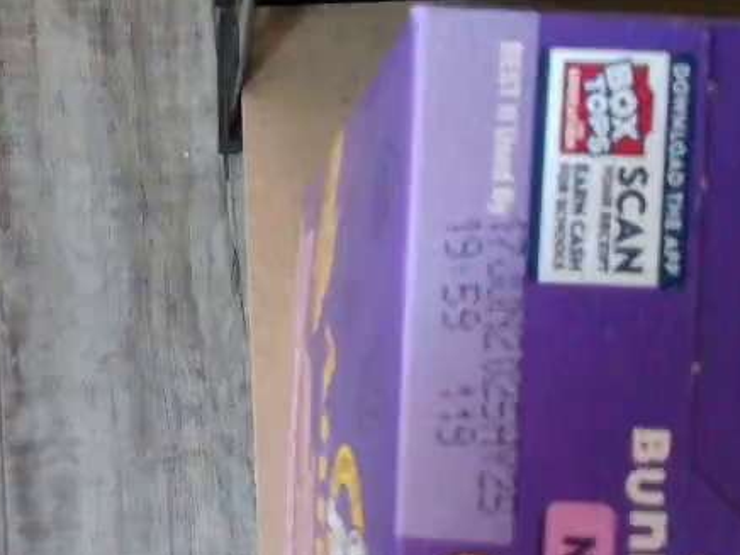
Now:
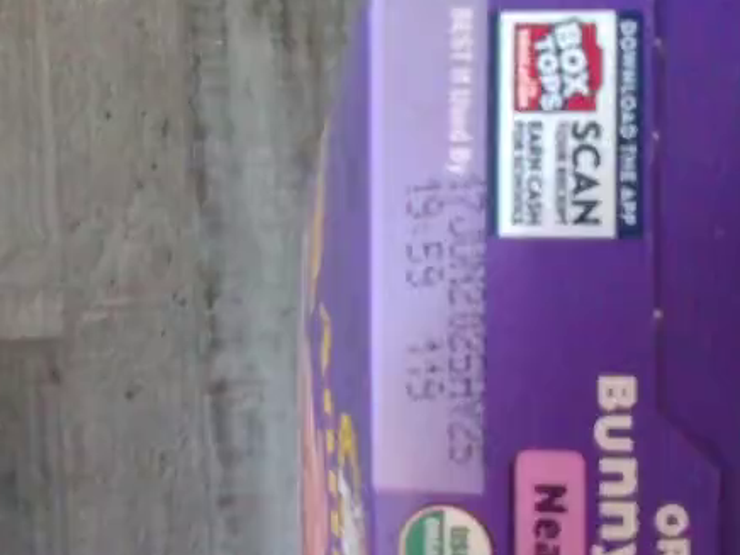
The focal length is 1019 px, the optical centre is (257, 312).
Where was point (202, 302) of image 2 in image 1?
[5, 348]
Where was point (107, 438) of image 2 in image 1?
out of view
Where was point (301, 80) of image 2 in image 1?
[123, 89]
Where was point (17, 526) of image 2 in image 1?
out of view
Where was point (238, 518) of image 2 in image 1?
out of view
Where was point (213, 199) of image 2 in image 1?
[18, 227]
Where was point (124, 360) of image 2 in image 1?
out of view
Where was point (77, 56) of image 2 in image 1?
out of view
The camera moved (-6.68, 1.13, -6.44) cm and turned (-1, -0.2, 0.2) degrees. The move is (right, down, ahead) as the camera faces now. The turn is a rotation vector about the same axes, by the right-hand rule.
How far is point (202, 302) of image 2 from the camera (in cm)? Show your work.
In image 1: (5, 348)
Lens distortion: small
Without the rotation = (5, 348) rotated by (1, 0.2, -0.2) degrees = (9, 331)
Disparity in x = 9 - 202 = -193 px
Pixels from centre = 9 - 257 = -248 px
Depth = (focal length · move right - pixels from centre · move ahead) / disparity = (1019 · (-6.68) - (-248) · (-6.44)) / (-193) = (-6806.92 - 1597.12) / (-193) = -8404.04 / (-193) = 43.5 cm
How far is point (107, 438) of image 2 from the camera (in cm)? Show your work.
In image 1: out of view, so can't triangulate
Depth ≈ 43.4 cm
